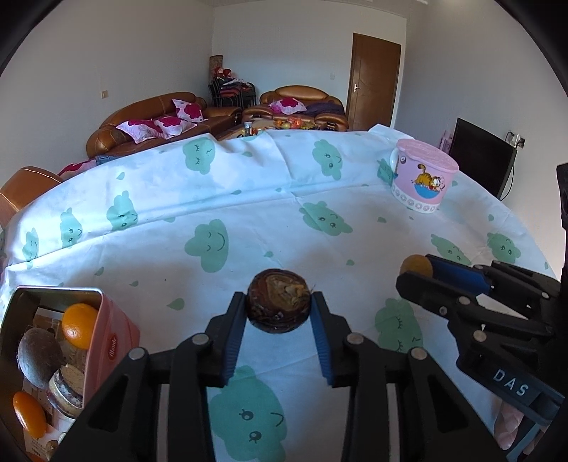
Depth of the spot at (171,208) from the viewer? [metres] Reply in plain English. In camera coordinates, the spot at (171,208) has a depth of 0.234 m.
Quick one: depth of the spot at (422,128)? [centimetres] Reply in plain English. Relative to the camera, the spot at (422,128) sits at a depth of 231.5 cm.
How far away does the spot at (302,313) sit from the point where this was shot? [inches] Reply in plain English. The distance from the camera to the spot at (302,313) is 4.3 in.
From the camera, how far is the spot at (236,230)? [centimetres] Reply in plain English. Looking through the camera, the spot at (236,230) is about 21.7 cm away.
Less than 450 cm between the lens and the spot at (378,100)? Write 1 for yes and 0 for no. 1
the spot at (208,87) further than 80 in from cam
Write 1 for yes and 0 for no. 1
